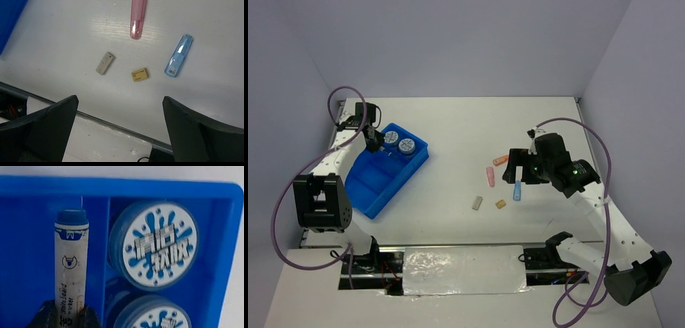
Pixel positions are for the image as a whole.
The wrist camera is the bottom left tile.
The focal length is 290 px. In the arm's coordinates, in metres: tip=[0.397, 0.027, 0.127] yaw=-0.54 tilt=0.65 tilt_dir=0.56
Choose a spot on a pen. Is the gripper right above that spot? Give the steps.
Pen: at (69, 262)
Going straight down, the gripper lands at: (35, 262)
Gap right in the picture ≈ -0.005 m, after correcting for the viewing angle (in raw pixels, the point is right of the landing spot)
Gap up in the picture ≈ 0.031 m
Picture right, in the arm's axes = (cos(yaw), sin(yaw)) = (cos(-0.54), sin(-0.54)) = (0.858, -0.514)
Picture up, in the arm's axes = (-sin(yaw), cos(yaw)) = (0.514, 0.858)
Move = gap right * picture right + gap up * picture up = -0.005 * (0.858, -0.514) + 0.031 * (0.514, 0.858) = (0.012, 0.029) m
Target = tip + move = (0.397, 0.027) + (0.012, 0.029) = (0.409, 0.056) m
Length of the move = sqrt(0.012^2 + 0.029^2) = 0.031 m
Lined up (within 0.02 m)? 0.031 >= 0.02, so no
